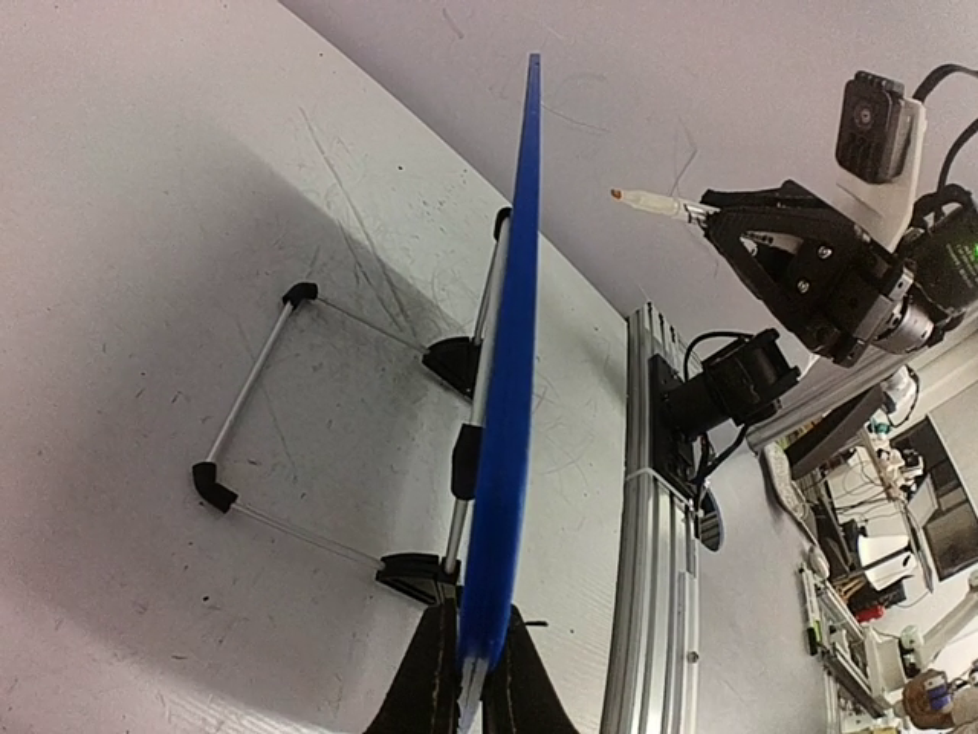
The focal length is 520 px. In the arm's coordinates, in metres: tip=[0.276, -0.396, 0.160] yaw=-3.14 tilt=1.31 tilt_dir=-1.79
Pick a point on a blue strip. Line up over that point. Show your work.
Blue strip: at (505, 459)
Going straight down, the gripper lands at: (240, 676)
Gap right in the image ≈ -0.028 m (as if seen from straight overhead; perspective puts the point's pixel right of the landing spot)
Gap up in the image ≈ 0.008 m
Image right, in the arm's axes = (cos(yaw), sin(yaw)) = (cos(-3.14), sin(-3.14)) = (-1.000, -0.002)
Image up, in the arm's axes = (-sin(yaw), cos(yaw)) = (0.002, -1.000)
Move = gap right × image right + gap up × image up = -0.028 × (-1.000, -0.002) + 0.008 × (0.002, -1.000) = (0.028, -0.008) m
Goal = tip + move = (0.276, -0.396) + (0.028, -0.008) = (0.304, -0.404) m
Length of the move = √(0.028² + (-0.008)²) = 0.029 m
Already lined up (within 0.02 m)? 0.029 ≥ 0.02, so no
